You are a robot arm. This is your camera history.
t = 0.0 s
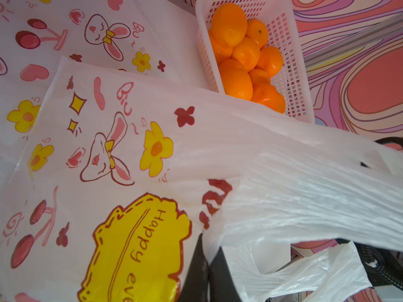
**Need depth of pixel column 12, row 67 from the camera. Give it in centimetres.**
23.7

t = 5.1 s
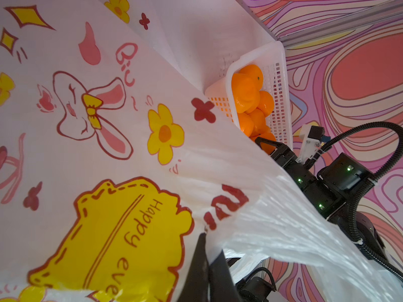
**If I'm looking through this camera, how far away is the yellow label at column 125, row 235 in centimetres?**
15.3

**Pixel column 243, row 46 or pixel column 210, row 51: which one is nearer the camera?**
pixel column 210, row 51

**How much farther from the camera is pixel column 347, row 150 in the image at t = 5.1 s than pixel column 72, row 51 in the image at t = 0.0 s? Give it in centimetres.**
26.6

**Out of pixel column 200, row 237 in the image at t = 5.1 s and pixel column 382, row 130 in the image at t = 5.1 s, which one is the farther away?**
pixel column 382, row 130 in the image at t = 5.1 s

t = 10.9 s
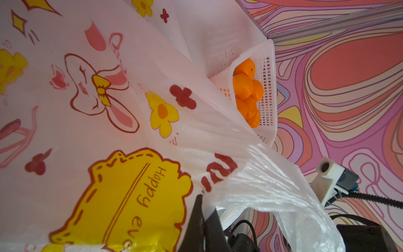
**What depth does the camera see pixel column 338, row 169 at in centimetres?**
24.9

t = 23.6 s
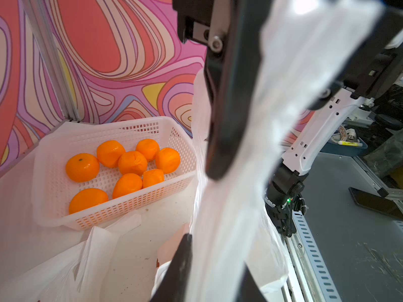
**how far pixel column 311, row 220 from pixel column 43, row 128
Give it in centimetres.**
93.0

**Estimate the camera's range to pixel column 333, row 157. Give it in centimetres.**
75.2

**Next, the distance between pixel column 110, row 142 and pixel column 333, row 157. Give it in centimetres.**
90.1

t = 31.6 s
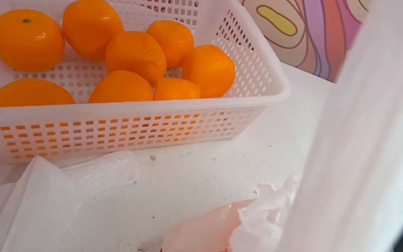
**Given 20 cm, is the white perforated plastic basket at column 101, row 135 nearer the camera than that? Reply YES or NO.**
NO

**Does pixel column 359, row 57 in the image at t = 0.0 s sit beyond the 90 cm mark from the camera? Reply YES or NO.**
NO

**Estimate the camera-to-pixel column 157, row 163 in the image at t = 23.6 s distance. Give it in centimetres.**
49.5

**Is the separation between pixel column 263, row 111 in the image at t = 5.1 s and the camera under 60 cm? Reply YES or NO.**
YES

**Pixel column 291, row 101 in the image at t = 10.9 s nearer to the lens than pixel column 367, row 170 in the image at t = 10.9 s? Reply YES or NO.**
NO

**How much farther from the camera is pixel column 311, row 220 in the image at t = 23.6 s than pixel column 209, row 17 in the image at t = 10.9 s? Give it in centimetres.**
11.9

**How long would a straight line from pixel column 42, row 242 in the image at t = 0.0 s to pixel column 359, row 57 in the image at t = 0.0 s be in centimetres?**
86.5

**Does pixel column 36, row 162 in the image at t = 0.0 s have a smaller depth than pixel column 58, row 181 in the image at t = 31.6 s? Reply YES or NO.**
YES

